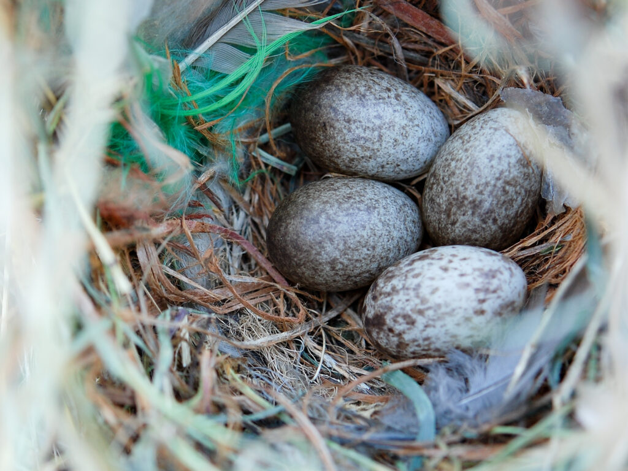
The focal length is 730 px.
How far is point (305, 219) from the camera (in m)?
0.107
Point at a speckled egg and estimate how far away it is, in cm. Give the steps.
Location: (441, 301)
Edge pixels: (365, 324), (523, 275)
Size in the image = sqrt((523 - 365)**2 + (324 - 275)**2) = 165 px
Physical size ~ 2.1 cm
Distance = focal length * physical size / size in the image = 730 * 2.1 / 165 = 9.3 cm
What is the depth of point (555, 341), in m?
0.083
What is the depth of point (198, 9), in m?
0.102
